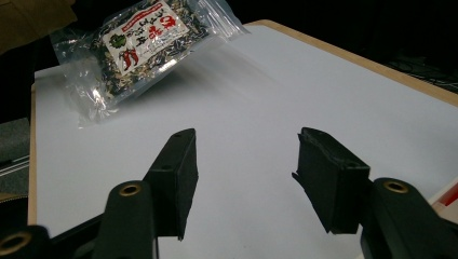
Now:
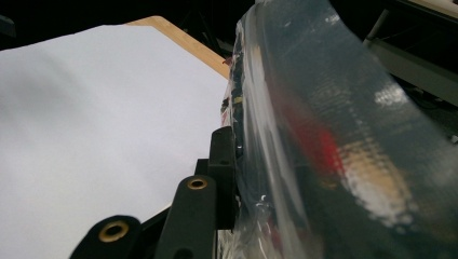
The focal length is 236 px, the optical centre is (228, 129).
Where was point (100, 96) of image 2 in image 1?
[218, 87]
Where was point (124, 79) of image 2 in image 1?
[243, 71]
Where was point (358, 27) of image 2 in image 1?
out of view
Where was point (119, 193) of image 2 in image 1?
[258, 207]
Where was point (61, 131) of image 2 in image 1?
[176, 121]
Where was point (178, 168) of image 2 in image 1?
hidden
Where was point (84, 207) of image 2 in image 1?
[211, 222]
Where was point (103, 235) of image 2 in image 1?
on the gripper
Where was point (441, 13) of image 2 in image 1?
out of view
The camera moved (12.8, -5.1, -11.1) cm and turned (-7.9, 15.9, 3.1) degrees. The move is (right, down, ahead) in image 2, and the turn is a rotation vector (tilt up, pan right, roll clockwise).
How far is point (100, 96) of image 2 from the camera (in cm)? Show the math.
Match in image 1: (218, 87)
Lens distortion: small
Without the rotation = (218, 87) rotated by (7.9, -15.9, -3.1) degrees = (145, 51)
Parallax in x = 145 − 100 = 45 px
Pixels from centre = 145 − 228 = -83 px
Depth = (focal length × move right − pixels from centre × move ahead) / parallax = (236 × 12.8 − (-83) × (-11.1)) / 45 = (3020.8 − 921.3) / 45 = 2099.5 / 45 = 46.7 cm
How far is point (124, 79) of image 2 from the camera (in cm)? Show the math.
Match in image 1: (243, 71)
Lens distortion: small
Without the rotation = (243, 71) rotated by (7.9, -15.9, -3.1) degrees = (171, 34)
Parallax in x = 171 − 124 = 47 px
Pixels from centre = 171 − 228 = -57 px
Depth = (focal length × move right − pixels from centre × move ahead) / parallax = (236 × 12.8 − (-57) × (-11.1)) / 47 = (3020.8 − 632.7) / 47 = 2388.1 / 47 = 50.8 cm
